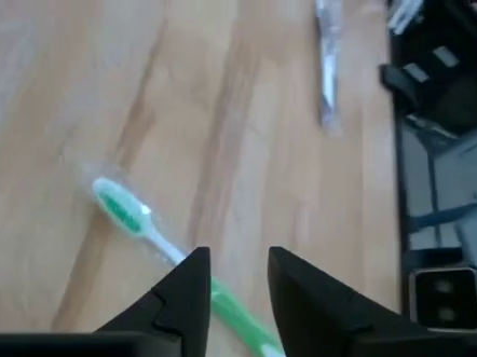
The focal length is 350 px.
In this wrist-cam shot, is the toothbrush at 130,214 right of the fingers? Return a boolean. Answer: False
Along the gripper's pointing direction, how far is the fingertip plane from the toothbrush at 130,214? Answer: Approx. 42 mm.
